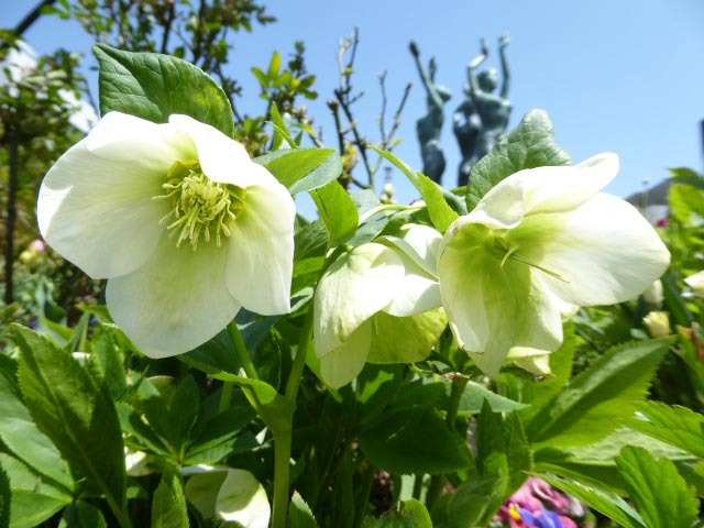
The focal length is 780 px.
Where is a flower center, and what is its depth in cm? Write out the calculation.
Pixel: (198, 205)
Edge pixels: (167, 173), (229, 235)
Size in pixels = √((229 - 167)² + (235 - 173)²) = 88 px
Physical size ≈ 2.4 cm
Distance from the camera = focal length × physical size / size in pixels = 780 × 2.4 / 88 = 21.3 cm
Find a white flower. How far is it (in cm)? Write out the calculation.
Pixel: (172, 229)
Edge pixels: (59, 158), (288, 304)
Size in pixels = √((288 - 59)² + (304 - 158)²) = 272 px
Physical size ≈ 7.1 cm
Distance from the camera = focal length × physical size / size in pixels = 780 × 7.1 / 272 = 20.4 cm
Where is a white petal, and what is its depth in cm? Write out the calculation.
Pixel: (594, 251)
Edge pixels: (512, 239), (669, 260)
Size in pixels = √((669 - 512)² + (260 - 239)²) = 158 px
Physical size ≈ 4.2 cm
Distance from the camera = focal length × physical size / size in pixels = 780 × 4.2 / 158 = 20.7 cm
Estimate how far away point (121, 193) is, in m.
0.21
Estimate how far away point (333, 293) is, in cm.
19.8
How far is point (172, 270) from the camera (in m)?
0.21
